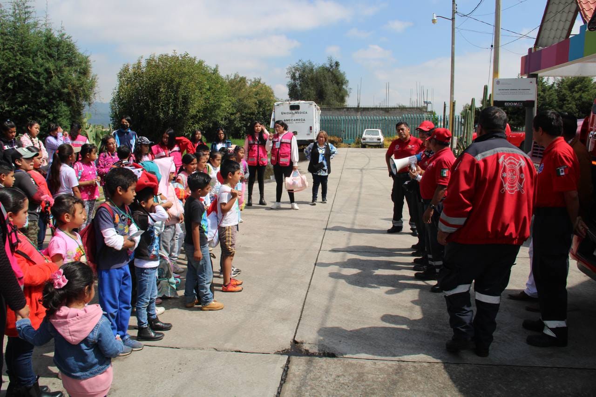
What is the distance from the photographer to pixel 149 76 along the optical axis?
920 inches

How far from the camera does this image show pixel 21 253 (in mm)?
3041

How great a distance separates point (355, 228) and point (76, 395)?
6.27 m

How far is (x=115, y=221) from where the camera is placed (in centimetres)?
365

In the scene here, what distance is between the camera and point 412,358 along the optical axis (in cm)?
381

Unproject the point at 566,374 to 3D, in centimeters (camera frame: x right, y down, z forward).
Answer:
(207, 136, 355)

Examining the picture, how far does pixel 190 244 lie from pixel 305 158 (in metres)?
18.9

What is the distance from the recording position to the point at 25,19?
18.3 meters

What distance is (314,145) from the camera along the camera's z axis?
417 inches

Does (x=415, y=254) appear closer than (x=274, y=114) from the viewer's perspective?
Yes

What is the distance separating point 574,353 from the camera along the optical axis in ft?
12.7

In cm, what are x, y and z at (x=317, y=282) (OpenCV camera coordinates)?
(24, 102, 563)

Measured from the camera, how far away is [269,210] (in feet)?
33.2

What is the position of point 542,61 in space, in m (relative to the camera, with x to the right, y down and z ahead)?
(4.76, -2.67, 8.97)

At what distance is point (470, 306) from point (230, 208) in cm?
259

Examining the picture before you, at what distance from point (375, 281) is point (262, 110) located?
3887 centimetres

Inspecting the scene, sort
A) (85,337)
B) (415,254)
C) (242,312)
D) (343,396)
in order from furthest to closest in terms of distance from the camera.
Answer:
(415,254)
(242,312)
(343,396)
(85,337)

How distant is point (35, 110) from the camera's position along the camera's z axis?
682 inches

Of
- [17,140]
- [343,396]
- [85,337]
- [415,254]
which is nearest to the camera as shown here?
[85,337]

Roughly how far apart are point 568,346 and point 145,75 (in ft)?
76.2

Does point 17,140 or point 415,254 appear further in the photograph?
point 17,140

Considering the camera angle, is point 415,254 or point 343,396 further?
point 415,254

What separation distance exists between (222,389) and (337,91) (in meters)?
65.0
